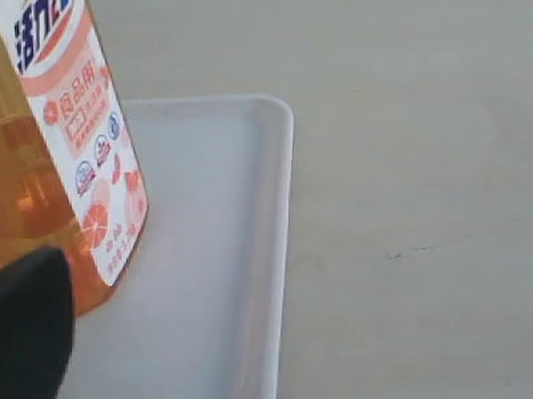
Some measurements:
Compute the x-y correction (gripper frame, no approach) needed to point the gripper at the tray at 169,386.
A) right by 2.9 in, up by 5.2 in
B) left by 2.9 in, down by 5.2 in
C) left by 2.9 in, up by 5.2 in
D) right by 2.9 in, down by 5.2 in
B) left by 2.9 in, down by 5.2 in
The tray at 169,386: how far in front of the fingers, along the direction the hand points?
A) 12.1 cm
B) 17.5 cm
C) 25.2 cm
A) 12.1 cm
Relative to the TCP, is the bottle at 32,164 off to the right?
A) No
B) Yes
A) No
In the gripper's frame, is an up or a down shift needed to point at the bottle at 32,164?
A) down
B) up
A) down
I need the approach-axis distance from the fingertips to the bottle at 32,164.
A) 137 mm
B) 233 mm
A) 137 mm
